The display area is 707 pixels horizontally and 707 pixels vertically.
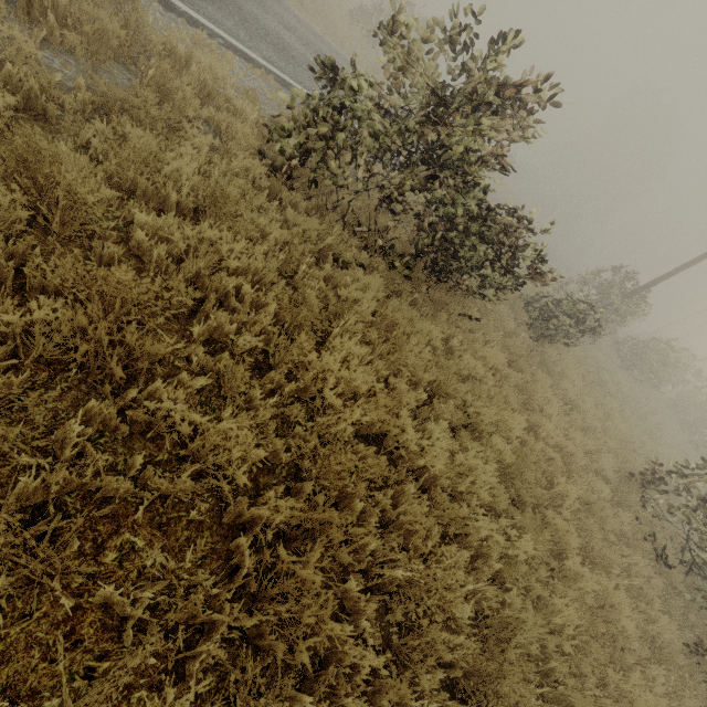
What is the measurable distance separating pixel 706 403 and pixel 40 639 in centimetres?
3324

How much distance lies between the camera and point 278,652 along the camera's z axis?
2.26 metres

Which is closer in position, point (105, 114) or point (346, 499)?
point (346, 499)

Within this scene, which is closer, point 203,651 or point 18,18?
point 203,651

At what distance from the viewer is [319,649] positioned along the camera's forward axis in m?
2.52

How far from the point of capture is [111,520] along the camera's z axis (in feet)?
7.52

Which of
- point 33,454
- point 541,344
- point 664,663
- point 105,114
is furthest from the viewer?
point 541,344

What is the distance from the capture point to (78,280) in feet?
8.71

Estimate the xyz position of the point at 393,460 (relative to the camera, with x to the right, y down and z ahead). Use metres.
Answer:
(0.50, 1.32, 4.36)

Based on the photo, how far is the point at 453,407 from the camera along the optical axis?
17.3 ft

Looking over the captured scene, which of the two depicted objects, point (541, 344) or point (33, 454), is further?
point (541, 344)

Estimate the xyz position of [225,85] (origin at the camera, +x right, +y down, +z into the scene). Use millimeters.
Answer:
(-2022, -4245, 5602)

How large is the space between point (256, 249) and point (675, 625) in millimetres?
9219

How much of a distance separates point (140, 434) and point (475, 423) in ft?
15.2

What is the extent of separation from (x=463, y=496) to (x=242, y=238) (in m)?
4.11

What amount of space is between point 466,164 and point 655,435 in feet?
53.7

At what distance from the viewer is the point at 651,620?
19.3 feet

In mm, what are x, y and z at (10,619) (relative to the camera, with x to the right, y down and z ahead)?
(-1772, 1372, 1826)

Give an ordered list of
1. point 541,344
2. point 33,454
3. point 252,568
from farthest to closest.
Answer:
point 541,344
point 252,568
point 33,454

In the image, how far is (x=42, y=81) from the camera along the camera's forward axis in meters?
3.38

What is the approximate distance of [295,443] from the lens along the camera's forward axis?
327 centimetres

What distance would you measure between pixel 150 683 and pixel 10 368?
2.15 metres
